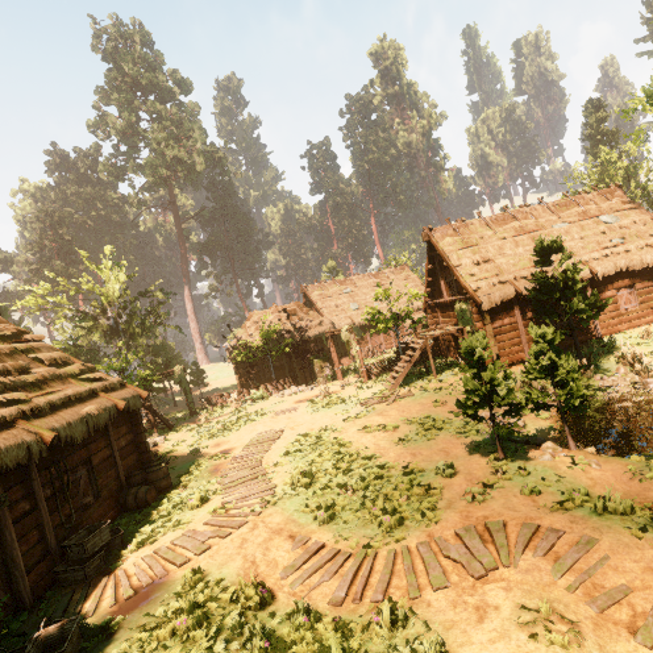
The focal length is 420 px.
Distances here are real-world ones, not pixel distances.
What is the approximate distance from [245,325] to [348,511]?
85.9 ft

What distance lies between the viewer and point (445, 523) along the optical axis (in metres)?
9.28

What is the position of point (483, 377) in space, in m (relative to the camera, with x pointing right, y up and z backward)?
(4.34, -1.38, -11.22)

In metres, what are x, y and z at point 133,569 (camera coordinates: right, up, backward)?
(-4.34, -5.53, -10.15)

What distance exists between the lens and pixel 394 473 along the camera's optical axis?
1229 cm

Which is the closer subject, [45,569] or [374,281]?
[45,569]

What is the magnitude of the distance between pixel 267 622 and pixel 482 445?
8196mm

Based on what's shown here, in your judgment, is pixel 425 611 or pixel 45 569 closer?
pixel 425 611

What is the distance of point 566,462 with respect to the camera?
34.9 feet

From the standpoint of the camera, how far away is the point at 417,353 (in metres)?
21.1

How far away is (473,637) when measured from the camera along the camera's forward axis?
19.8ft

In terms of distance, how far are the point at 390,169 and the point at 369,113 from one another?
11.2 metres

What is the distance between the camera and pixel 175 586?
29.1 ft

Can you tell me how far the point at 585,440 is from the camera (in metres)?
13.4

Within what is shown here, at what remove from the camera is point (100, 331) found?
35.6 meters

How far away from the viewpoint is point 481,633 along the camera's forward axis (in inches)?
238

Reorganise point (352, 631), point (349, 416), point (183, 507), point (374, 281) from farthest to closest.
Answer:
1. point (374, 281)
2. point (349, 416)
3. point (183, 507)
4. point (352, 631)

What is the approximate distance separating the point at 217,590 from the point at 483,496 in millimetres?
6156

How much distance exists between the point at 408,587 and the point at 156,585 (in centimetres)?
528

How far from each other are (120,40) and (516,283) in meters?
69.2

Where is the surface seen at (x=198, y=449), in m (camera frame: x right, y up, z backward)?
(-5.67, -5.51, -19.66)

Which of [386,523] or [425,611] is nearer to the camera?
[425,611]

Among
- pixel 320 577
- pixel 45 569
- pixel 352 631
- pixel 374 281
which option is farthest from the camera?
pixel 374 281
